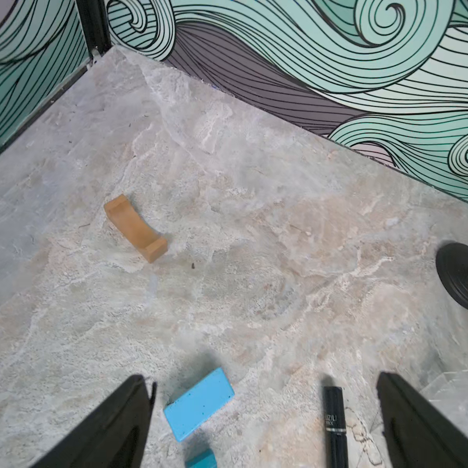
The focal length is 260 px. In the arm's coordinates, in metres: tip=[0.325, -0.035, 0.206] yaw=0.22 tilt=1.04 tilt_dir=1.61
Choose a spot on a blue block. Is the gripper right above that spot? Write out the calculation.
Blue block: at (187, 413)
Spot straight below the gripper: (209, 399)
Offset right in the image: about -0.018 m
Offset up in the image: about -0.009 m
Image right, in the arm's axes = (cos(yaw), sin(yaw)) = (cos(0.22), sin(0.22)) = (0.976, 0.218)
Image up, in the arm's axes = (-sin(yaw), cos(yaw)) = (-0.218, 0.976)
Move = offset right * image right + offset up * image up = -0.018 * (0.976, 0.218) + (-0.009) * (-0.218, 0.976) = (-0.016, -0.013) m
Goal = tip + move = (0.325, -0.035) + (-0.016, -0.013) = (0.309, -0.048) m
Length of the move = sqrt((-0.016)^2 + (-0.013)^2) = 0.021 m
Lined up (within 0.02 m)? 0.021 >= 0.02, so no
